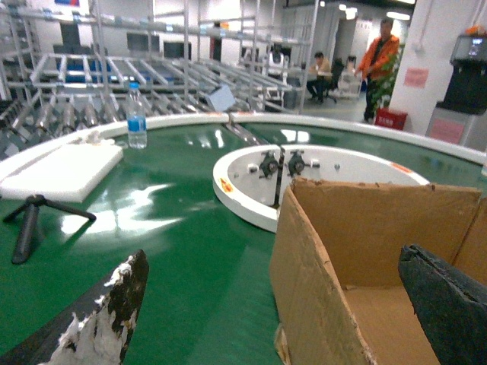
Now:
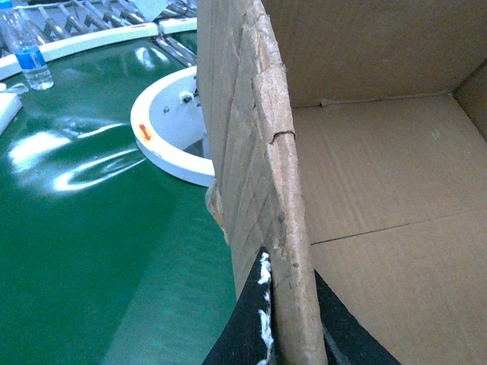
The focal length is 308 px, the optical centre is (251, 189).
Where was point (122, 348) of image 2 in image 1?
[209, 343]
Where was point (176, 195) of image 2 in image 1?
[249, 236]
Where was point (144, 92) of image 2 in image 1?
[223, 158]
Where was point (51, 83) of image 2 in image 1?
[144, 144]
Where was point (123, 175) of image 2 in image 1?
[203, 215]
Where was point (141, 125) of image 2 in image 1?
[222, 181]
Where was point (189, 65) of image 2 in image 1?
[254, 145]
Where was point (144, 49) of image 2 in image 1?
[217, 130]
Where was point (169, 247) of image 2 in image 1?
[245, 273]
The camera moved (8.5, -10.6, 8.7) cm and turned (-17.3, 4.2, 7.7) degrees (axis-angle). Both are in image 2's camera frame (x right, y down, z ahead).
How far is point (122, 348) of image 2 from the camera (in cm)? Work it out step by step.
In image 1: (209, 343)
Lens distortion: small
With the camera's turn undone = (209, 343) rotated by (17.3, -4.2, -7.7) degrees = (204, 246)
Shift in y = 246 - 348 = -102 px
Pixels from centre = 246 - 189 = 57 px
Depth = (focal length * move down - pixels from centre * move ahead) / shift = (308 * (-10.6) - 57 * 8.7) / (-102) = (-3264.8 - 495.9) / (-102) = -3760.7 / (-102) = 36.9 cm
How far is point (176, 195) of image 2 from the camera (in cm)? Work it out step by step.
In image 1: (249, 236)
Lens distortion: small
With the camera's turn undone = (249, 236) rotated by (17.3, -4.2, -7.7) degrees = (226, 144)
Shift in y = 144 - 195 = -51 px
Pixels from centre = 144 - 189 = -45 px
Depth = (focal length * move down - pixels from centre * move ahead) / shift = (308 * (-10.6) - (-45) * 8.7) / (-51) = (-3264.8 - (-391.5)) / (-51) = -2873.3 / (-51) = 56.3 cm
